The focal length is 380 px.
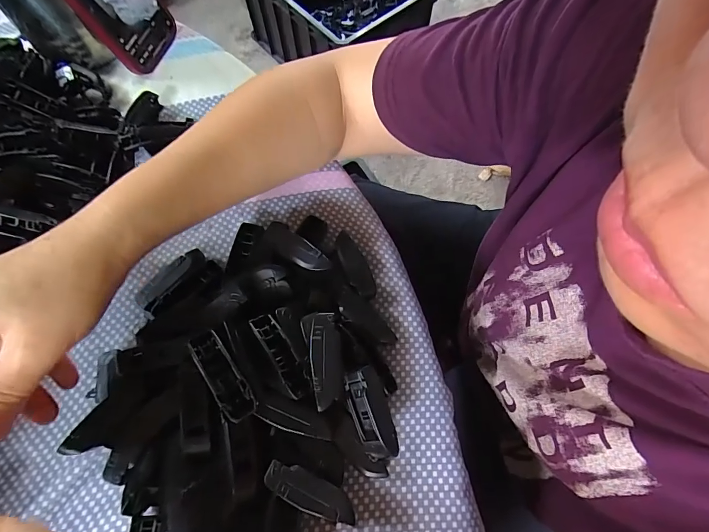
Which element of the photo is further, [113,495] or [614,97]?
[113,495]

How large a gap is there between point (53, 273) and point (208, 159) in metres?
0.100

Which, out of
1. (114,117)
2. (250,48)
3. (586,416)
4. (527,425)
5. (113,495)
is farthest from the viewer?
(250,48)

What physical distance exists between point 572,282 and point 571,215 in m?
0.043

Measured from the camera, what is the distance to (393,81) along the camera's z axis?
0.250 m

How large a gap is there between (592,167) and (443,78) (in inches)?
4.07

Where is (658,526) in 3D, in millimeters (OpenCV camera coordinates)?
(145, 124, 179)

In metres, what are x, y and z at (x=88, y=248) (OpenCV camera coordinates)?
(-0.130, -0.008, 0.183)

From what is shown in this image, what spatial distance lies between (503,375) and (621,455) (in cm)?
10.5

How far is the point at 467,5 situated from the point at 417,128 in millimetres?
1907

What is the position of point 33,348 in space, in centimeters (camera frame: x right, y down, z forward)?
(-14.4, 3.7, 16.9)

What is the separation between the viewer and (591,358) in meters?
0.233

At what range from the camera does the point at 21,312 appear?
166 millimetres

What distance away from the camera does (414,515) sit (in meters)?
0.232

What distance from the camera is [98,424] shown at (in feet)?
0.732

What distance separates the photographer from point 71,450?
0.219m

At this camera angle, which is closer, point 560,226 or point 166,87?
point 560,226

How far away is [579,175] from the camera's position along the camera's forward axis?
222 millimetres

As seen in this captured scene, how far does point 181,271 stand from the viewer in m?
0.273

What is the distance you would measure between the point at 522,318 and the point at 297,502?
19.9cm

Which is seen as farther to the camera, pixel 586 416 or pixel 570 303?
pixel 570 303

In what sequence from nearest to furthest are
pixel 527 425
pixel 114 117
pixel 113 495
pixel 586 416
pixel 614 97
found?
1. pixel 614 97
2. pixel 586 416
3. pixel 113 495
4. pixel 527 425
5. pixel 114 117

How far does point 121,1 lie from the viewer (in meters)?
0.337
